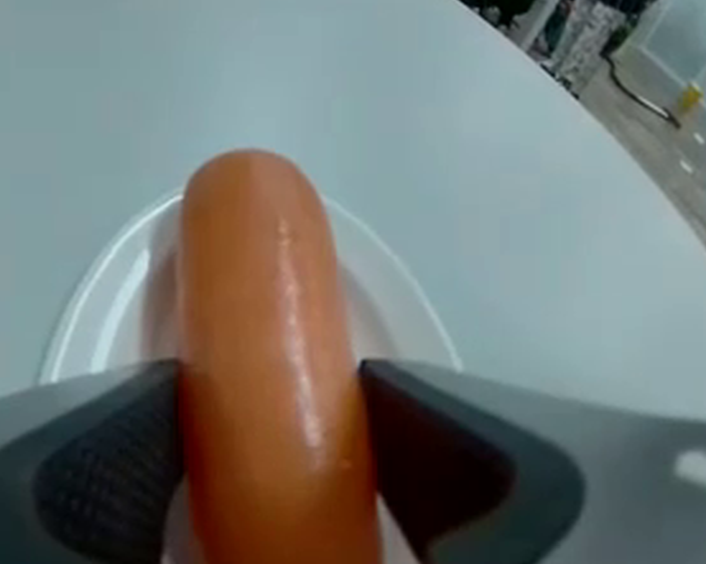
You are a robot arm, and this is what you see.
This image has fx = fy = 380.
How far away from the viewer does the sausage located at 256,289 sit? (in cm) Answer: 8.7 cm
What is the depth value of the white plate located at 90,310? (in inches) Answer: 3.9 in
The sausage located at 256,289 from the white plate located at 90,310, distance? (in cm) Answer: 5.5 cm
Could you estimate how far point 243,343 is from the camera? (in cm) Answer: 8.5 cm
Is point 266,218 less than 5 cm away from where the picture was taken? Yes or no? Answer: no
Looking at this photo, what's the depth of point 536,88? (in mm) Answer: 336 mm
